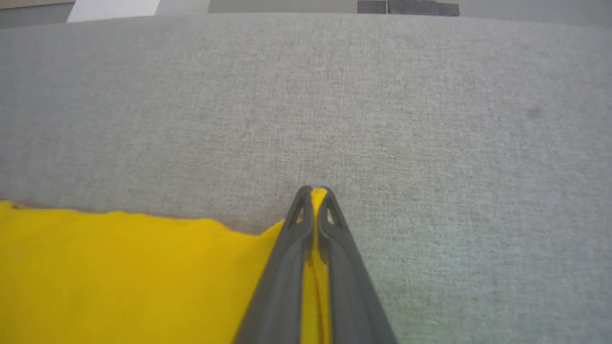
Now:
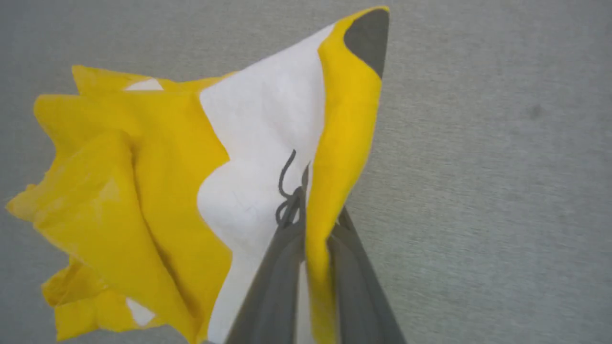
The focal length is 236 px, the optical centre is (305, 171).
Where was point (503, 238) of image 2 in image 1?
out of view
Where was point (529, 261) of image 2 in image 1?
out of view
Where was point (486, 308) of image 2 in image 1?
out of view
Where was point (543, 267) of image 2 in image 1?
out of view
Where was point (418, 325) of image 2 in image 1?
out of view
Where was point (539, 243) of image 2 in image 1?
out of view
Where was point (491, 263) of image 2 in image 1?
out of view
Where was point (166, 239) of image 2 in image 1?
out of view
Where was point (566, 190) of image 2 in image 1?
out of view
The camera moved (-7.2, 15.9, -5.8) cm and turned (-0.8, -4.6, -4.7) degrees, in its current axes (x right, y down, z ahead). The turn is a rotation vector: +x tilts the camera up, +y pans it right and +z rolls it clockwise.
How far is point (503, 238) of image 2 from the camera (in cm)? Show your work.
Same point in image 1: out of view, so can't triangulate
Estimated depth ~ 12.4 cm
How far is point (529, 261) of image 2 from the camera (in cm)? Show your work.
Same point in image 1: out of view, so can't triangulate
Estimated depth ~ 12.0 cm
